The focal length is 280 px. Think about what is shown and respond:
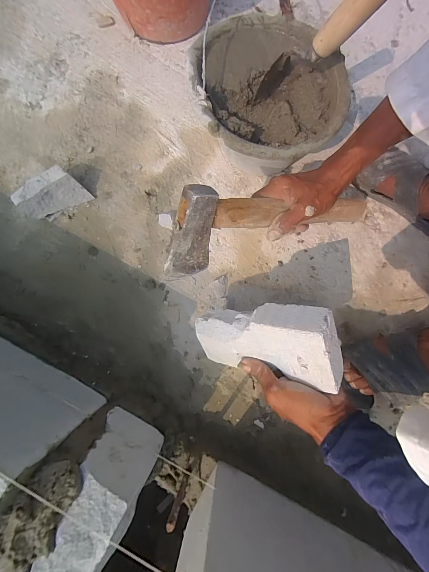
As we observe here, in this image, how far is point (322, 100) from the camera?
371mm

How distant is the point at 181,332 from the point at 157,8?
2.017ft

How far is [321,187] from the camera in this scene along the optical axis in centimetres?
31.9

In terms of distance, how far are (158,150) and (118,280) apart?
0.268 metres

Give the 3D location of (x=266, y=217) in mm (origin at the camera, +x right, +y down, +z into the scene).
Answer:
(67, -91, 331)

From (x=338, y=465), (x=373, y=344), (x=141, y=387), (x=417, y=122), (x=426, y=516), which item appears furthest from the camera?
(x=141, y=387)

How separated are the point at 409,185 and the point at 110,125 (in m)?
0.594

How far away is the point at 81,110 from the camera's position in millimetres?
562

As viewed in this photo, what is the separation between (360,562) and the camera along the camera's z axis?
1.336ft

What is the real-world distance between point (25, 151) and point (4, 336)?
362 mm

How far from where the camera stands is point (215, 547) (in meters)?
0.329

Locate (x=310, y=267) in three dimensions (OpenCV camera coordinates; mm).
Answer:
(184, -44, 507)

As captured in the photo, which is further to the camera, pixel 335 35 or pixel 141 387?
pixel 141 387

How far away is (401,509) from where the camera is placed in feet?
0.922

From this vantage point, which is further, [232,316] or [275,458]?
[275,458]

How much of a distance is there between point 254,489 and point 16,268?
1.754 ft

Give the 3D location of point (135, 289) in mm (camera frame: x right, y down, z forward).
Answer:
(-138, -7, 535)

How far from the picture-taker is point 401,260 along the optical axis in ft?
1.649

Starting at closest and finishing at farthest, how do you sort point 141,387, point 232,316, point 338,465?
point 338,465, point 232,316, point 141,387

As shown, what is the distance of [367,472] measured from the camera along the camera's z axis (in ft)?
0.993

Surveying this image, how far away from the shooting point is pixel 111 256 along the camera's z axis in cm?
53.7

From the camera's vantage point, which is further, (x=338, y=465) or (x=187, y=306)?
(x=187, y=306)

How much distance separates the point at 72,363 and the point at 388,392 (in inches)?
20.32
